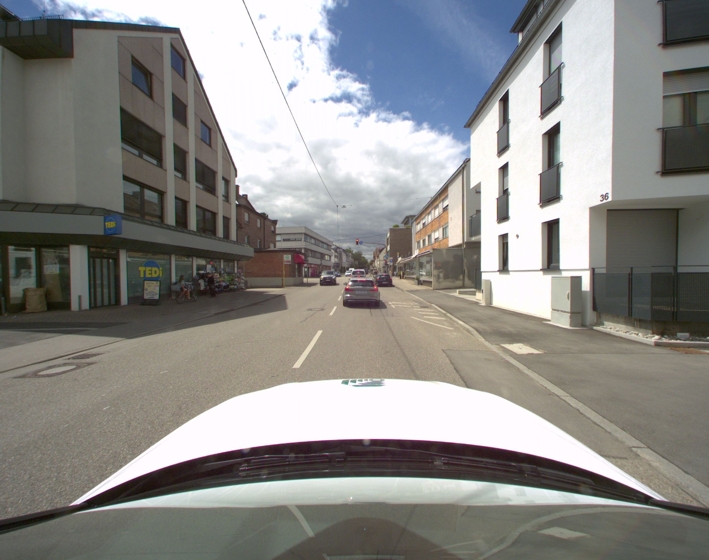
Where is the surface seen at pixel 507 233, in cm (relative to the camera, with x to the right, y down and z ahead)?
(627, -186, 1122)

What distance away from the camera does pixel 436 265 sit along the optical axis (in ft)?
72.7

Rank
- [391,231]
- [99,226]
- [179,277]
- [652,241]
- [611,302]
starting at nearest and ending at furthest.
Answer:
[611,302] < [652,241] < [99,226] < [179,277] < [391,231]

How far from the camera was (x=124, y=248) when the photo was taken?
1161cm

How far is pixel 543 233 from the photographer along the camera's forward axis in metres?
9.01

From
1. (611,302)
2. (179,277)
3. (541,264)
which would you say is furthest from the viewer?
(179,277)

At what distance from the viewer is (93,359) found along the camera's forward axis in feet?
17.6

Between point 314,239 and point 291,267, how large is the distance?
45191mm

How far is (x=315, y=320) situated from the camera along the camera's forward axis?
9.11 m

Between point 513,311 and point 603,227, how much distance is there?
4.22m

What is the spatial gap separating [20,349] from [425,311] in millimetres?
11971

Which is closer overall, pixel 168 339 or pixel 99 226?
pixel 168 339

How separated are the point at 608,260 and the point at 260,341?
9.50 m

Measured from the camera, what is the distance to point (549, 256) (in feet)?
29.1

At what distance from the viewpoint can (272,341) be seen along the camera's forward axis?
628 centimetres

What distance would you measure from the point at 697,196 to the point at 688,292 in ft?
8.39

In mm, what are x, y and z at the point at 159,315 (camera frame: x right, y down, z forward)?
(-7891, 1464, 10486)

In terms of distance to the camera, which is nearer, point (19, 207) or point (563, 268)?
point (563, 268)

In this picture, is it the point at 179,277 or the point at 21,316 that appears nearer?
the point at 21,316

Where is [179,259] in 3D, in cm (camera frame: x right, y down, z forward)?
(-1069, -108, 1572)

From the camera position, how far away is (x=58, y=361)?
5281 mm

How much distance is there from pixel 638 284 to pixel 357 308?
910 cm

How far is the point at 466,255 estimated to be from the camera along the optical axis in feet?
71.8
